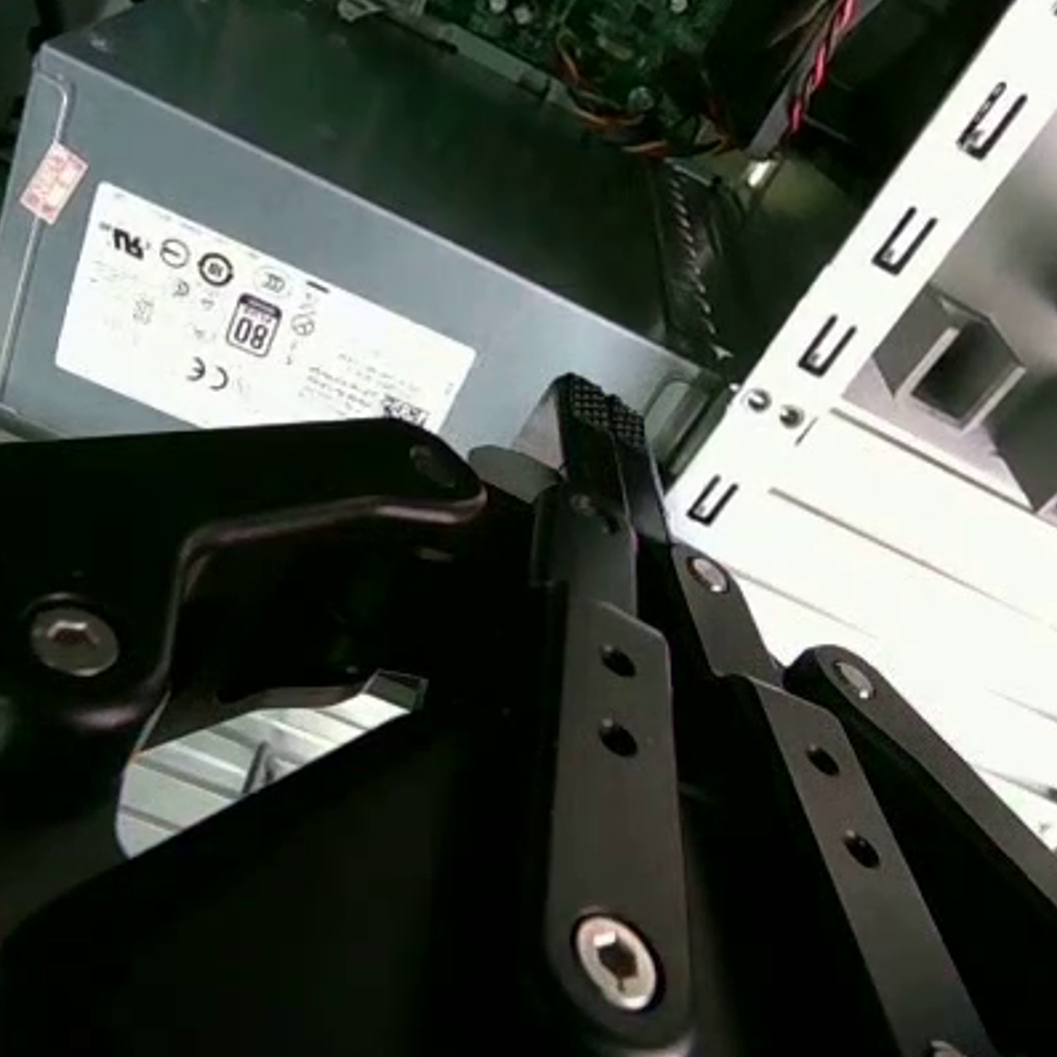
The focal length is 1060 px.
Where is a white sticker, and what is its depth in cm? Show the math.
Pixel: (201, 328)
Endpoints: (75, 271), (420, 425)
Apparent span = sqrt((420 - 75)**2 + (425 - 271)**2) = 378 px
Real span ~ 7.4 cm
Distance from the camera = focal length * real span / apparent span = 1060 * 7.4 / 378 = 20.8 cm
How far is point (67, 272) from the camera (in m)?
0.205
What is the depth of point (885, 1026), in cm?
6.6
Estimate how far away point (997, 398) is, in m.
0.330
